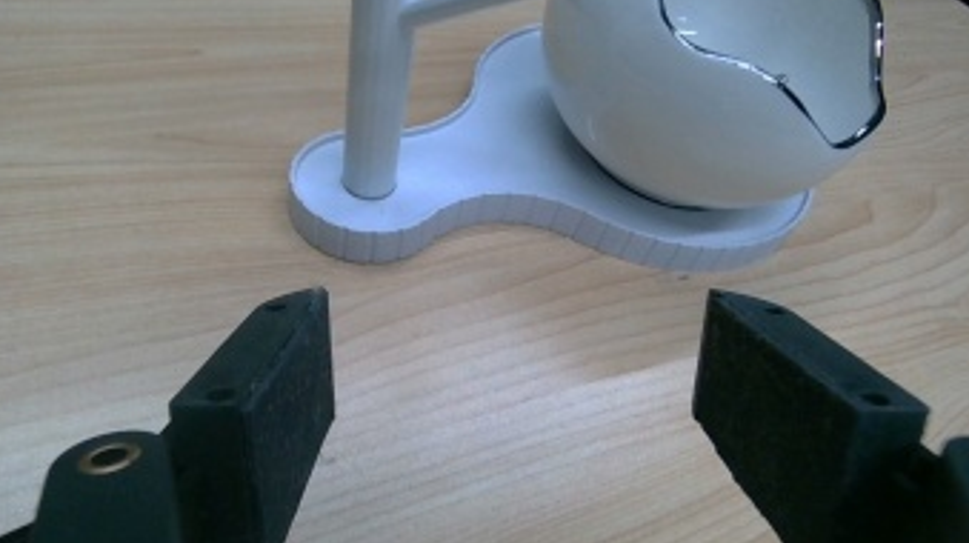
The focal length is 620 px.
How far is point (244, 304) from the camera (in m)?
0.206
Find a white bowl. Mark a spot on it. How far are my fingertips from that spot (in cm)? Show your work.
Where the fingertips would meet: pixel (510, 339), depth: about 11.4 cm
White bowl: pixel (736, 141), depth: about 19.9 cm
Ahead = object depth - fingertip depth = 19.9 - 11.4 = 8.5 cm
Right of the fingertips: about 8.0 cm
Down from the fingertips: about -5.8 cm
Straight-line distance = sqrt(ahead^2 + right^2 + down^2) = sqrt(8.5^2 + 8.0^2 + (-5.8)^2) = 13.0 cm
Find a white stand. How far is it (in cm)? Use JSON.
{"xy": [490, 167], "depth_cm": 25.2}
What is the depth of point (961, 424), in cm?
23.5
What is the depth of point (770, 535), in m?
0.191
